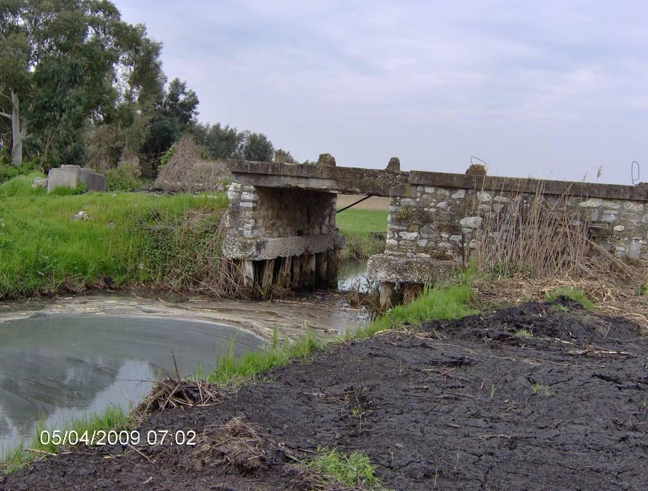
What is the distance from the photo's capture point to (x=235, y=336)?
898 cm

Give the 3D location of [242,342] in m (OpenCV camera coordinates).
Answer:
(-1.11, 1.33, 8.89)

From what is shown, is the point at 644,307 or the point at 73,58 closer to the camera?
the point at 644,307

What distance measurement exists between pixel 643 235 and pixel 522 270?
1941mm

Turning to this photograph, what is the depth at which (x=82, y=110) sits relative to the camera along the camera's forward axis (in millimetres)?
27312

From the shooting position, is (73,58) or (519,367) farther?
(73,58)

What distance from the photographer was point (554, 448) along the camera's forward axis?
4.12 m

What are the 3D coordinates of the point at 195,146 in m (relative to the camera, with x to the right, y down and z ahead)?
(-3.87, -2.98, 19.59)

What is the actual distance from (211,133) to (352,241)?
20.9 m

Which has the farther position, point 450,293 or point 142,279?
point 142,279

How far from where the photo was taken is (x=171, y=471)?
12.3 ft

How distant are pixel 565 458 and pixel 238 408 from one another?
2.22 meters

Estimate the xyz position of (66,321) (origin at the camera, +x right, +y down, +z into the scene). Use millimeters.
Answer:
(-3875, 1139, 9812)

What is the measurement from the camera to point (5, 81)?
26094mm

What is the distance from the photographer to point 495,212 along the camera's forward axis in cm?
1035

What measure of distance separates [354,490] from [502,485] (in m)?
0.83

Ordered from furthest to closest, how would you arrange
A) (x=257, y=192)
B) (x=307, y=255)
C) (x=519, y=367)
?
1. (x=307, y=255)
2. (x=257, y=192)
3. (x=519, y=367)

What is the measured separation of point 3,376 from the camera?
6980 millimetres

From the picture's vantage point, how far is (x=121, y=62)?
3444 centimetres

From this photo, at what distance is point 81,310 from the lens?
10.5 m

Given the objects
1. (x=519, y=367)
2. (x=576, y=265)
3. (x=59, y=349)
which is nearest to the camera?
(x=519, y=367)

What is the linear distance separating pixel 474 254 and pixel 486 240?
288 millimetres

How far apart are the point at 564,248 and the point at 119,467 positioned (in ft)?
26.3
